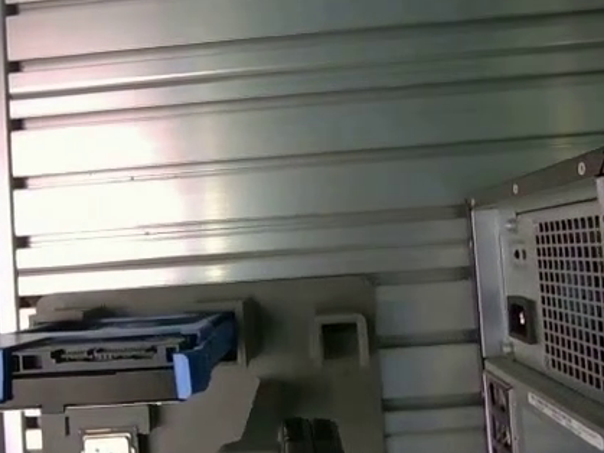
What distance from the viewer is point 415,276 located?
0.368 metres

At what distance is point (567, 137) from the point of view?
37.1 centimetres

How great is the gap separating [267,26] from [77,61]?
0.130 m

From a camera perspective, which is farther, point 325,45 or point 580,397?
point 325,45

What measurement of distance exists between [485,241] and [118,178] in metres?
0.238

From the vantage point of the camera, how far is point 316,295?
14.30 inches

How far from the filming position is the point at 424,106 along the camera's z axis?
1.222ft

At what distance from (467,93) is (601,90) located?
8.5 centimetres

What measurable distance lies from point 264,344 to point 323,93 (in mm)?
166

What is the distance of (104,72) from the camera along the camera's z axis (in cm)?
37.4

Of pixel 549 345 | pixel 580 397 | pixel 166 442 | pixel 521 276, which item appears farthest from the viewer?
pixel 166 442

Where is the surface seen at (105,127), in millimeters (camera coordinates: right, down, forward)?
(-131, -66, 373)

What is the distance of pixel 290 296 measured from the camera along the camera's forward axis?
0.363m

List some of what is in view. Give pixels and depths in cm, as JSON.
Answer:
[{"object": "grey holder", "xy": [293, 308], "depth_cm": 36.3}]

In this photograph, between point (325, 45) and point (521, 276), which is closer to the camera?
point (521, 276)

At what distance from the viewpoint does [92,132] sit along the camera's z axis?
373 mm

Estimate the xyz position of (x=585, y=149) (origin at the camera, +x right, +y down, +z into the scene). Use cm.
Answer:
(18.1, -4.9, 37.1)

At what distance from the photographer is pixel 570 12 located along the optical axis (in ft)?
1.230
